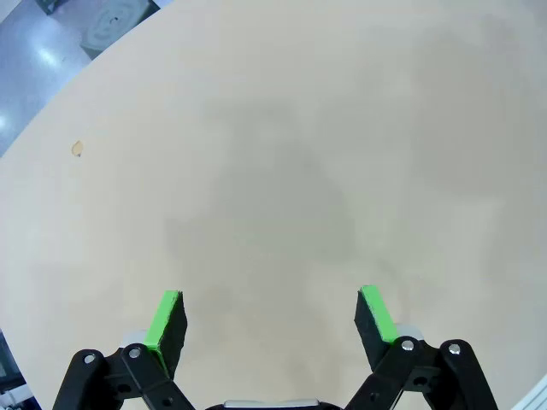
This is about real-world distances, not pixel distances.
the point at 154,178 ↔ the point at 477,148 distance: 302 millimetres
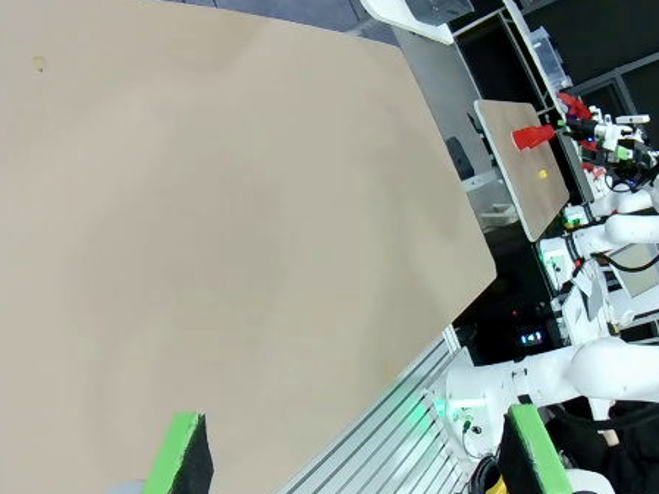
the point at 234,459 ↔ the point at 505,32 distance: 4666 millimetres
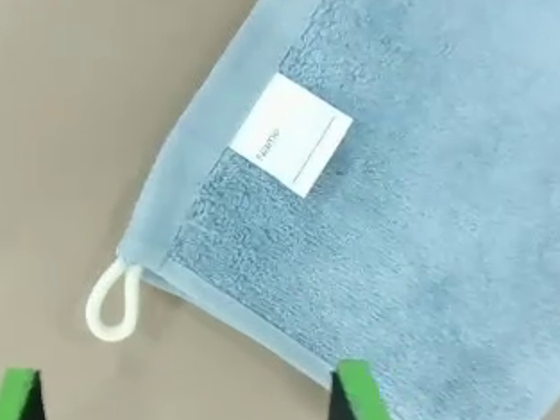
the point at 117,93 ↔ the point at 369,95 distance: 91 millimetres
